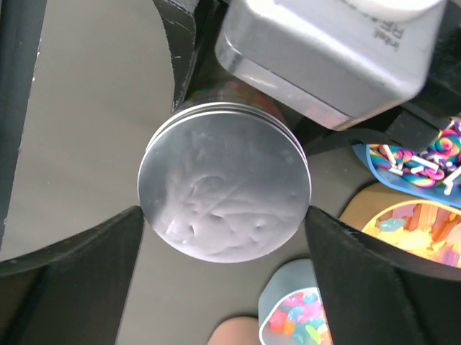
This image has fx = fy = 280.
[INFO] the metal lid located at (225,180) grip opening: 8.1 centimeters
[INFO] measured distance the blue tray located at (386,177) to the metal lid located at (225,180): 13.1 centimeters
